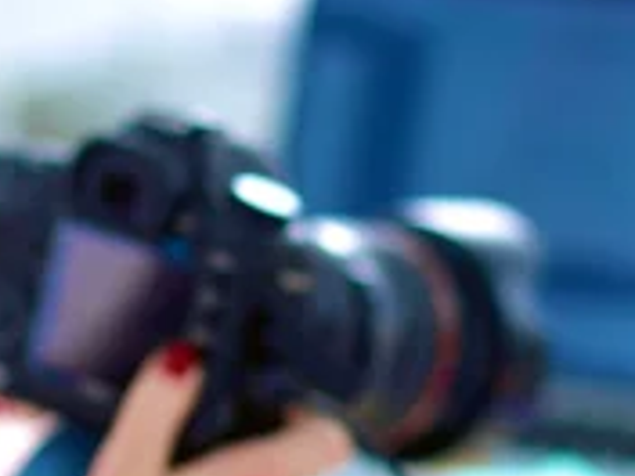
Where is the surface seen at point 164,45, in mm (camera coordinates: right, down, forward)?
(-176, -222, 2268)

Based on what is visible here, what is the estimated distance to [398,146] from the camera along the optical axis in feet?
4.26

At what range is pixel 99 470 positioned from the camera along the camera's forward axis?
31.6 inches

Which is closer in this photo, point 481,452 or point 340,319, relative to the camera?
point 340,319

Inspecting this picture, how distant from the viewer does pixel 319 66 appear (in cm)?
130

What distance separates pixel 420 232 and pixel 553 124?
270 mm

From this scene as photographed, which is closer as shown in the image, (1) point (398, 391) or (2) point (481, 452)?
(1) point (398, 391)

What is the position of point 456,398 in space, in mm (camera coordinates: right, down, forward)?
(71, 82, 1006)

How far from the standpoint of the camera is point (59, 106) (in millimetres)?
2246

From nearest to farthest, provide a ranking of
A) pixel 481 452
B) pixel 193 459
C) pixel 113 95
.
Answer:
pixel 193 459 < pixel 481 452 < pixel 113 95

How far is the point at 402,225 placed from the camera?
3.44 feet

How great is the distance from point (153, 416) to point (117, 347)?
6cm

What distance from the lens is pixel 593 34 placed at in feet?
4.11

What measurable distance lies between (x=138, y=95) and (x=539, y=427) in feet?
3.34

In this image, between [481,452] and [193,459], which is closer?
[193,459]

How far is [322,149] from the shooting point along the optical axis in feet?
4.31

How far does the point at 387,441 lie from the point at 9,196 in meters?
0.23

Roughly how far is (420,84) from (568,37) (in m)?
0.10

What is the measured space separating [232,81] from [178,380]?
1.21 m

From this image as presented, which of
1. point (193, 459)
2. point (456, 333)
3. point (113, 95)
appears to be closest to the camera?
point (193, 459)

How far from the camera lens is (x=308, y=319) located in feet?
2.75

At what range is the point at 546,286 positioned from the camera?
1281 millimetres

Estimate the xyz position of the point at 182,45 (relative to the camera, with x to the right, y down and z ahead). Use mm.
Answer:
(-153, -218, 2227)
